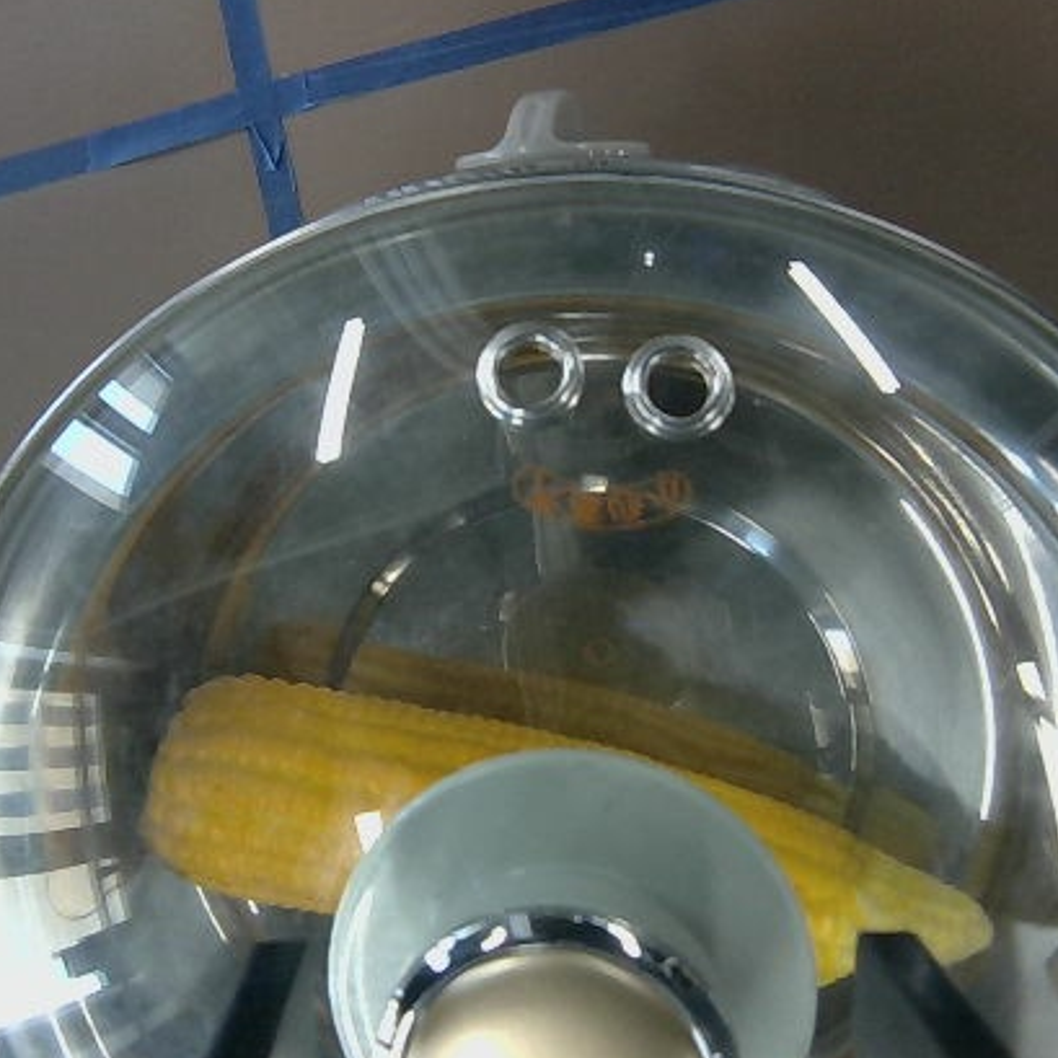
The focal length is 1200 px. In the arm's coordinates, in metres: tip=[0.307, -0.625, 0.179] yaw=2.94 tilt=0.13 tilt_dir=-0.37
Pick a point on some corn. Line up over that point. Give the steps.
Corn: pixel (267, 769)
Spot straight below the gripper: (580, 984)
Error right in the image: about -0.069 m
Error up in the image: about 0.006 m
Image right, in the arm's axes = (cos(yaw), sin(yaw)) = (cos(2.94), sin(2.94)) = (-0.980, 0.200)
Image up, in the arm's axes = (-sin(yaw), cos(yaw)) = (-0.200, -0.980)
Move = error right * image right + error up * image up = -0.069 * (-0.980, 0.200) + 0.006 * (-0.200, -0.980) = (0.066, -0.020) m
Target = tip + move = (0.307, -0.625) + (0.066, -0.020) = (0.373, -0.645) m
Distance to move = sqrt(0.066^2 + (-0.020)^2) = 0.069 m
Already lined up (within 0.02 m)? 0.069 >= 0.02, so no
